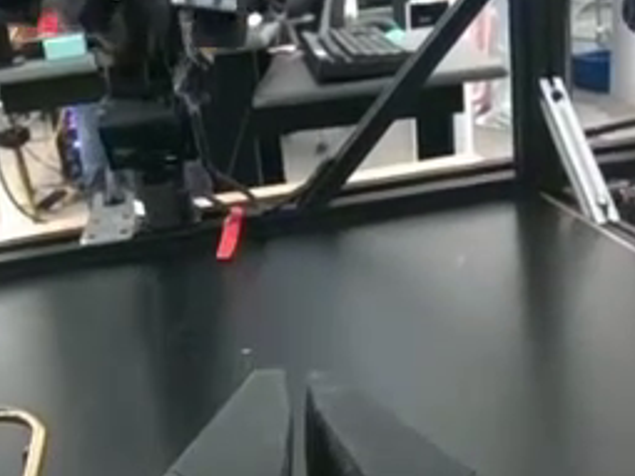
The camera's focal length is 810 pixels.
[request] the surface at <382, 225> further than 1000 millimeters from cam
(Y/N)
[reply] N.
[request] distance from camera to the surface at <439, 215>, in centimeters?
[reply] 68.4 centimeters.
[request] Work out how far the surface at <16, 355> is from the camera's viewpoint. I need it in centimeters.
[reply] 51.4 centimeters.
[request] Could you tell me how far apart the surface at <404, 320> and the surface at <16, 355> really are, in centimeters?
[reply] 25.5 centimeters.
